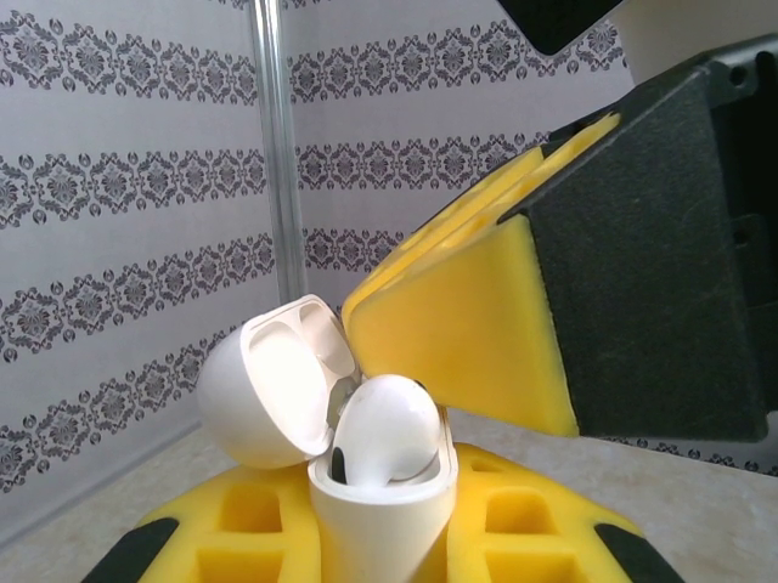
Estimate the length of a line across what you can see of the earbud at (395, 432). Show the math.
Actual size ≈ 1.5 cm
Opposite edges: (337, 426), (438, 437)
Size in pixels = √((438 - 337)² + (437 - 426)²) = 102 px
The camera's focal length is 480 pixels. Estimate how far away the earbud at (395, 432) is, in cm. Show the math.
Depth = focal length · actual size / size in pixels = 480 · 1.5 / 102 = 7.1 cm
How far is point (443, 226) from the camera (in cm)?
11.2
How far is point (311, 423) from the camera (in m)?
0.07
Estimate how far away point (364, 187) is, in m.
0.74
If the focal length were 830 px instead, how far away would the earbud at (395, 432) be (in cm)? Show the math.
Depth = focal length · actual size / size in pixels = 830 · 1.5 / 102 = 12.2 cm
